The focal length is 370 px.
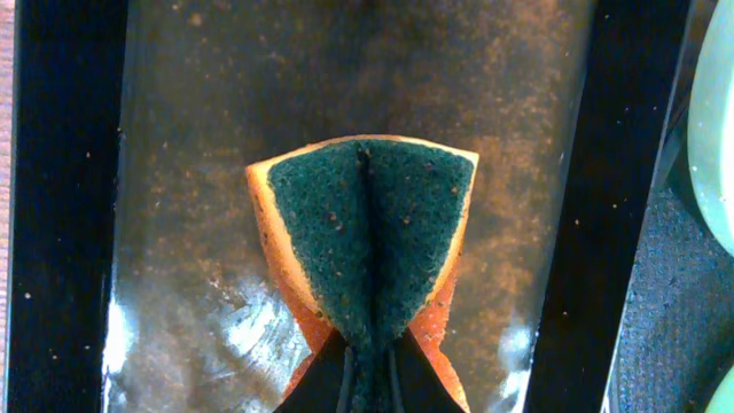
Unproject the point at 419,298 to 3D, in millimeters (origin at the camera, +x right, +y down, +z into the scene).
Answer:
(11, 20, 82)

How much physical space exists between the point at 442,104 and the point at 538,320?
10.1cm

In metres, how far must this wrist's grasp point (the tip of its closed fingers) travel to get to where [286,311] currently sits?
0.063

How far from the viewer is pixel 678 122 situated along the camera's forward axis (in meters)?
0.157

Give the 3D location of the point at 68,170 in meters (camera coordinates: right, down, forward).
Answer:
(-0.091, -0.011, 0.112)

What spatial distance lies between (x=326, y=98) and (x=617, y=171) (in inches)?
4.28

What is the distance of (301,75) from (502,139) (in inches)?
3.27

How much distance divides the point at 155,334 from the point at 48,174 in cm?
7.1

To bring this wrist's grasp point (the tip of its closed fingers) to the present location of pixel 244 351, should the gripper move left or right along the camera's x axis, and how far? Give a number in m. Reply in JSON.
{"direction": "left", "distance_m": 0.049}

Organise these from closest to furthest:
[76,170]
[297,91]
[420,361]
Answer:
[420,361] → [76,170] → [297,91]

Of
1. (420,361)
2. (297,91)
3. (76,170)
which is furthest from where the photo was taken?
(297,91)

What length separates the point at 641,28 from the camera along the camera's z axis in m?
0.128

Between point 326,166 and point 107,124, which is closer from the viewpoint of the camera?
point 326,166

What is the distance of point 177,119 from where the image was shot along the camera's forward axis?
136 millimetres

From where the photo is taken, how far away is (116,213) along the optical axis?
13.6 centimetres

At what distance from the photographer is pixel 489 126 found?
0.488ft

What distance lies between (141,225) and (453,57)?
0.442ft

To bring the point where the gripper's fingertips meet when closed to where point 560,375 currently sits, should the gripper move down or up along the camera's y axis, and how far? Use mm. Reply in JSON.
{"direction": "down", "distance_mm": 33}

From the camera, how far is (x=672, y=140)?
158 mm

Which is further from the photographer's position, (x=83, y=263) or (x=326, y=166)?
(x=83, y=263)

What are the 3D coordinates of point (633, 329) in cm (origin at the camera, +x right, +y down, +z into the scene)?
(12.0, 5.6, 16.8)

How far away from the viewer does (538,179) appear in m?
0.153

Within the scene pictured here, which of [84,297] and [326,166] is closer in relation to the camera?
[326,166]

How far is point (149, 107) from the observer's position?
5.26 inches

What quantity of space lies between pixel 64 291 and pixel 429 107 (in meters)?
0.140

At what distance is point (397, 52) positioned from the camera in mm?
141

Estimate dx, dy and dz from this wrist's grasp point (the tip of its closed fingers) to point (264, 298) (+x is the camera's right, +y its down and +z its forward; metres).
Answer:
(-0.041, 0.003, 0.052)
